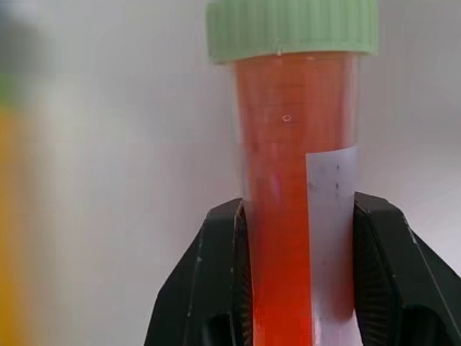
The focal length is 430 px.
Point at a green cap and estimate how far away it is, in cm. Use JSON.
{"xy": [280, 15], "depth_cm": 7.2}
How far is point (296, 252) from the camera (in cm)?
8.4
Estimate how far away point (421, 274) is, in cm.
6.9
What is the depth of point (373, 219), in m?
0.082
